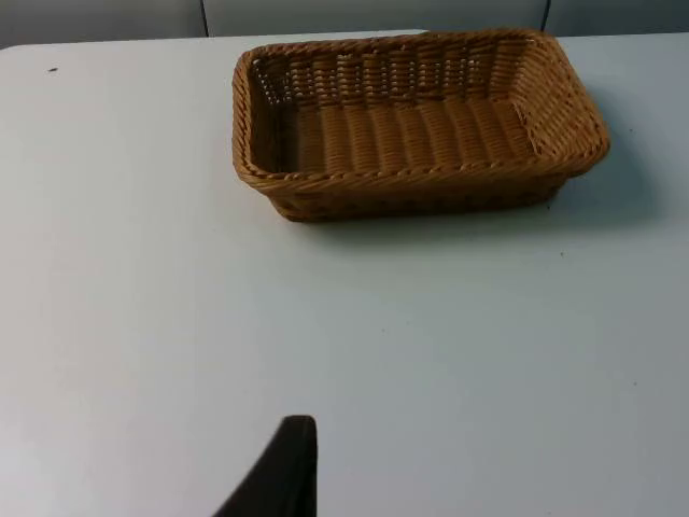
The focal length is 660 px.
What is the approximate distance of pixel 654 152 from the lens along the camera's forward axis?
2.039ft

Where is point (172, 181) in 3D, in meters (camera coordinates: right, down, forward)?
(-0.159, -0.081, 0.601)

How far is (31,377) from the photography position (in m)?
0.465

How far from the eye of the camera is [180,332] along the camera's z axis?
489 mm

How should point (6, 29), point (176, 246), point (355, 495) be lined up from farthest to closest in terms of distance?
point (6, 29), point (176, 246), point (355, 495)

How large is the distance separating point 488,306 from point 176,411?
0.239 meters

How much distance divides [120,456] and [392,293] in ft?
0.733

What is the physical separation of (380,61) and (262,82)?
115 millimetres

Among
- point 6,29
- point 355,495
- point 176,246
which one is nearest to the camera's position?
point 355,495

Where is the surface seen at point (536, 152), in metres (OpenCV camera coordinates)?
(0.174, -0.109, 0.613)

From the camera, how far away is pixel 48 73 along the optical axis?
0.719m

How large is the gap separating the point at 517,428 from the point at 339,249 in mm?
200

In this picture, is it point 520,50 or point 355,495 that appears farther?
point 520,50

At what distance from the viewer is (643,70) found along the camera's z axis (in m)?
0.713

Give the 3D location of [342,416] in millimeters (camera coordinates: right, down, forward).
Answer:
(-4, 97, 442)

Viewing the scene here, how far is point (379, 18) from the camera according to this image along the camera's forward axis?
811 millimetres

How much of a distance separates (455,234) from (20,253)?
0.357 metres

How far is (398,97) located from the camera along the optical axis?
0.665 m

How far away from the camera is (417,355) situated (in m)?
0.473

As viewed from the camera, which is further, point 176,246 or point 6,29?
point 6,29

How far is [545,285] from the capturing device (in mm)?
515

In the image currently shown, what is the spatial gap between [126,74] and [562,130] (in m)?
0.455

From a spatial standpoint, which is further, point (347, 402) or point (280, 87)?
point (280, 87)
